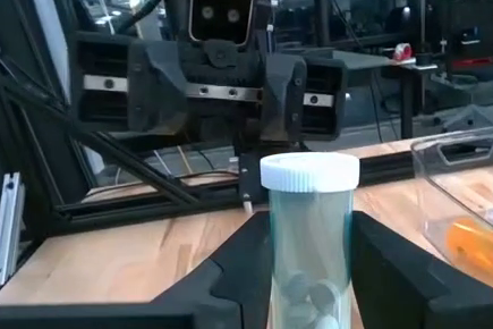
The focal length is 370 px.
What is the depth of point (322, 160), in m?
0.102
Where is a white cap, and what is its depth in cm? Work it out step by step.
Location: (300, 173)
Endpoints: (261, 172), (358, 172)
Apparent span = 358 − 261 = 97 px
Real span ≈ 2.6 cm
Distance from the camera = focal length × real span / apparent span = 370 × 2.6 / 97 = 9.9 cm
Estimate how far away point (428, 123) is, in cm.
331.9
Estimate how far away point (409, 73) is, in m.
2.309
